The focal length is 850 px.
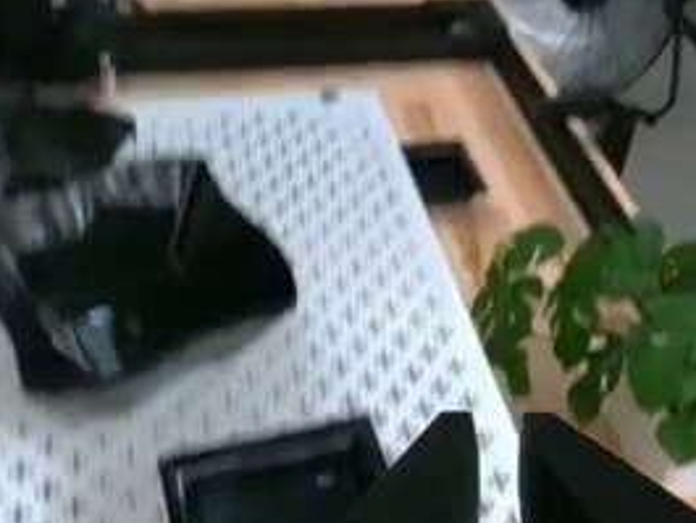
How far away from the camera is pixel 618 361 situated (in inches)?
14.75

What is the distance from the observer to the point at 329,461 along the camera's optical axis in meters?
0.25

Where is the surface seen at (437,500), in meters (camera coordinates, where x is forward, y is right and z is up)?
(0.077, 0.008, -0.022)

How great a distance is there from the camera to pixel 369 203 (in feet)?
1.20

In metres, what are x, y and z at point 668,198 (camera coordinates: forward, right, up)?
(2.000, 0.776, 0.152)

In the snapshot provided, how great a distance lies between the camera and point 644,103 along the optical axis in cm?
227.3

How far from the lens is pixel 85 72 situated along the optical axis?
0.66 m

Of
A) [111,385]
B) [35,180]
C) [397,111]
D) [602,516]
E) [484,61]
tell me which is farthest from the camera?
[484,61]

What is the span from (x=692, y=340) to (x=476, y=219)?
24.8 cm

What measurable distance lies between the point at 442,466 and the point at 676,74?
2487mm

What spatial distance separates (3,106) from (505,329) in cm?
24.5

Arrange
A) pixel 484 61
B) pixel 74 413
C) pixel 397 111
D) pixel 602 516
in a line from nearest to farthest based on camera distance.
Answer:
pixel 602 516 < pixel 74 413 < pixel 397 111 < pixel 484 61

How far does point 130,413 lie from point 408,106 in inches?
17.39

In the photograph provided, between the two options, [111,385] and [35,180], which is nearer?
[111,385]

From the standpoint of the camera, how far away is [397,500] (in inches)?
3.04

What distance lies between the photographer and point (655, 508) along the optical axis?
7.3 cm

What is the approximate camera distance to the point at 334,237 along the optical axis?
348 mm

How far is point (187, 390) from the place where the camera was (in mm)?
289

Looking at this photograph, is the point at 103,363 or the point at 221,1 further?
the point at 221,1

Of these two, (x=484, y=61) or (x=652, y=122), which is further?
(x=652, y=122)

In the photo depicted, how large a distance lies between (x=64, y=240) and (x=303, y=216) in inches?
3.72

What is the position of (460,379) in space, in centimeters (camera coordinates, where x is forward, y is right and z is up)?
(29.7, 4.0, -4.2)

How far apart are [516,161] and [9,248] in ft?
1.35
